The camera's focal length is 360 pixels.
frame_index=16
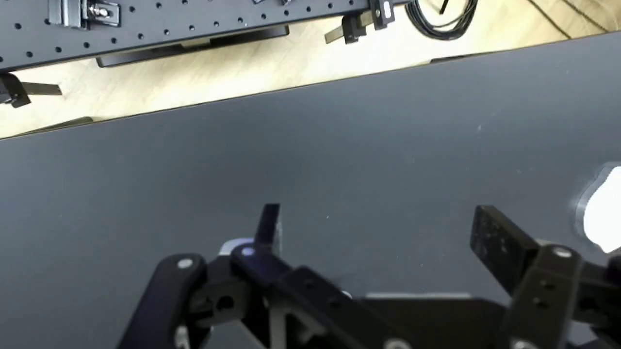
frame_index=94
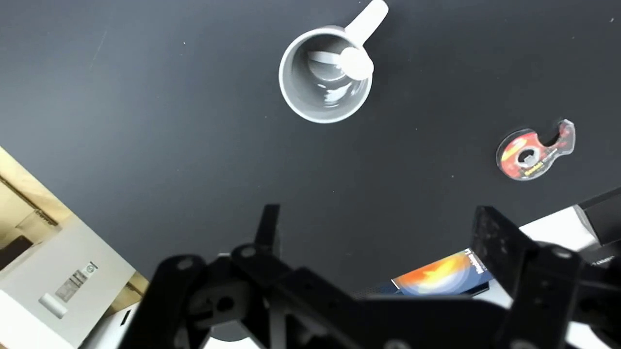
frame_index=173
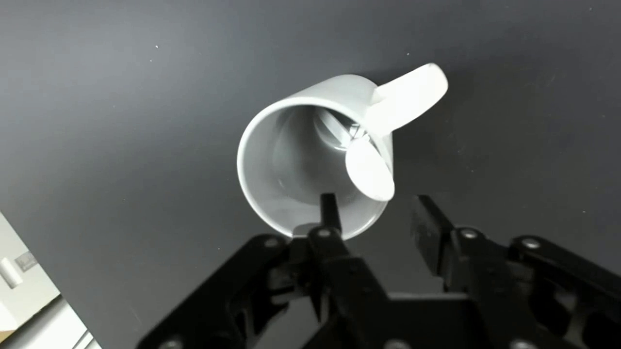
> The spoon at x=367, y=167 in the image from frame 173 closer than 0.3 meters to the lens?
yes
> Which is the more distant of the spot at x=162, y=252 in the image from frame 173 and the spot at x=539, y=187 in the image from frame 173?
I'd go with the spot at x=162, y=252 in the image from frame 173.
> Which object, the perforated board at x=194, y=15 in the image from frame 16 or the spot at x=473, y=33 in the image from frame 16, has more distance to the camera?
The farther one is the spot at x=473, y=33 in the image from frame 16.
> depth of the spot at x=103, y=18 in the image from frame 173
0.324 meters or so.
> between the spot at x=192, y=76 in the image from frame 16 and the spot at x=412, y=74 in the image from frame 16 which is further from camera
The spot at x=192, y=76 in the image from frame 16 lies farther out.
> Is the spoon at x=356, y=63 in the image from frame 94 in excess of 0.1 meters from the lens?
yes
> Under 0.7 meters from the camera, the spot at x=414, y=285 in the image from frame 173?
yes
